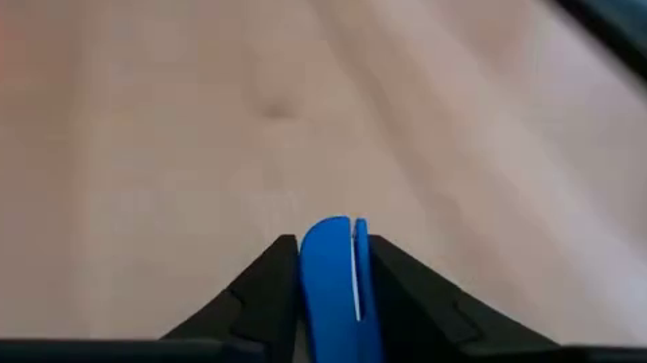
Of point x=20, y=178 and point x=459, y=46, the more remote from the camera is point x=459, y=46.
Between point x=639, y=137 and point x=367, y=219, the one more in the foreground is point x=367, y=219.
Measured from the camera, the closer of point x=593, y=179 and point x=323, y=252 is point x=323, y=252.
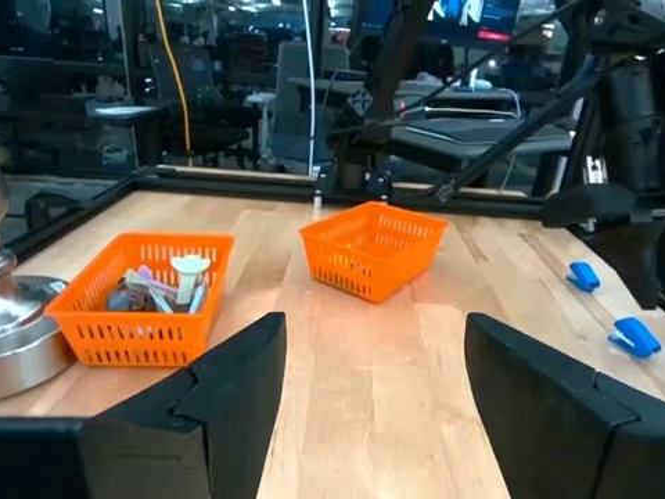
Of point x=549, y=379 and point x=31, y=212, the more remote from the camera is point x=31, y=212.
Between point x=24, y=71 and point x=272, y=413, the one more in the foreground is point x=272, y=413.
Measured from the camera, the closer of point x=388, y=386 and point x=29, y=35 is point x=388, y=386.
